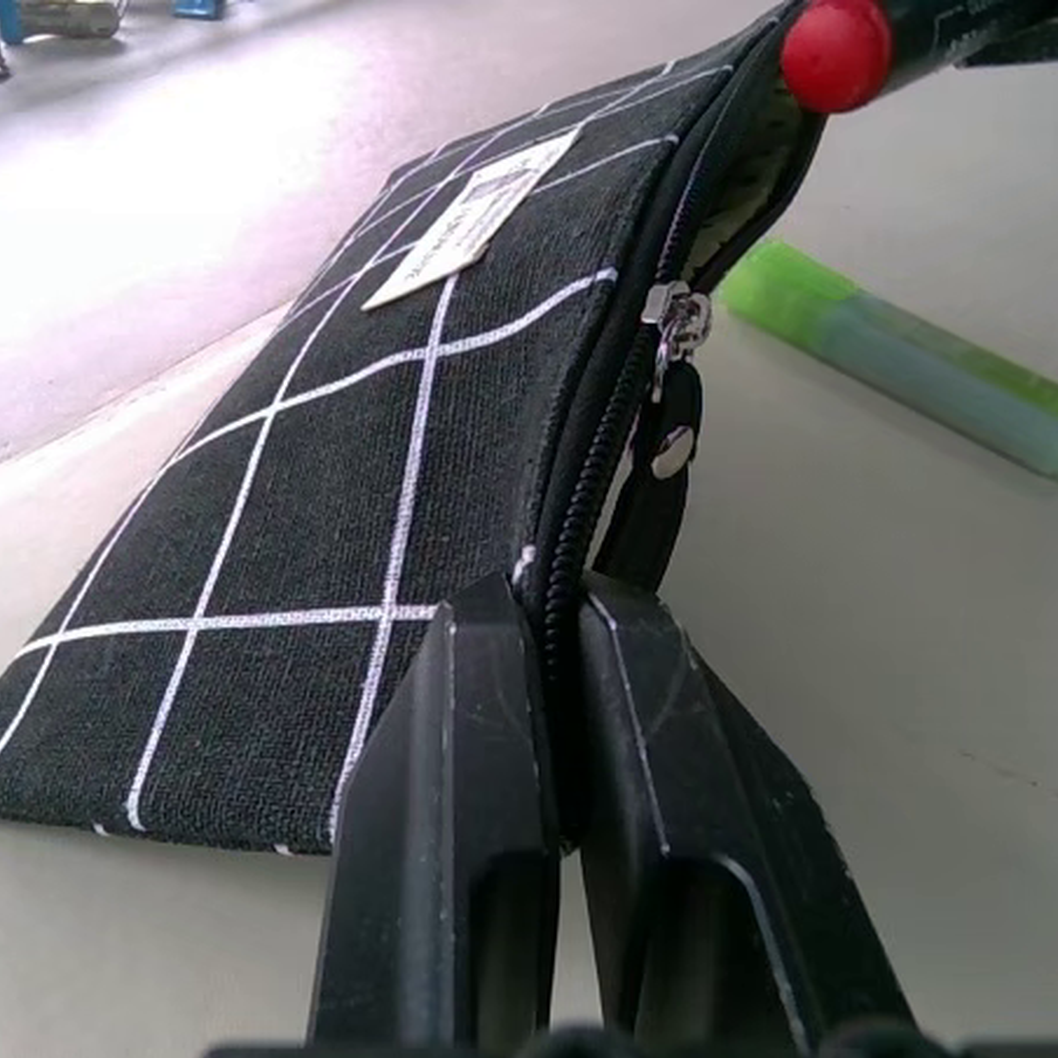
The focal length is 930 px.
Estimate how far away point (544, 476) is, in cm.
10.6
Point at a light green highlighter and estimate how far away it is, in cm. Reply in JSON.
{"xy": [923, 366], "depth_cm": 25.8}
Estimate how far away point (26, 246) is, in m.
0.28
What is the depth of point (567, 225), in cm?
14.4
